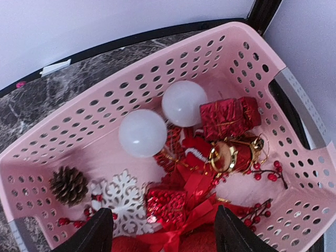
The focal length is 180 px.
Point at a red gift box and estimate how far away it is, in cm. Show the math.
Location: (229, 116)
Edges: (227, 98), (233, 137)
Size in the image = sqrt((233 - 227)^2 + (137 - 98)^2) = 39 px
True size: about 3.4 cm
Depth = focal length * true size / size in the image = 180 * 3.4 / 39 = 15.7 cm
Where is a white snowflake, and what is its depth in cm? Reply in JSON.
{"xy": [122, 202], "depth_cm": 18.2}
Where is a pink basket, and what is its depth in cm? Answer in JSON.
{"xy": [105, 95], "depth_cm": 15.0}
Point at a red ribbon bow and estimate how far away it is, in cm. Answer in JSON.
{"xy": [197, 223], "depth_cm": 16.3}
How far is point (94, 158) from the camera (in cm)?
20.1
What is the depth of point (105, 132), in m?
0.204
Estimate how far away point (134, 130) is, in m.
0.168
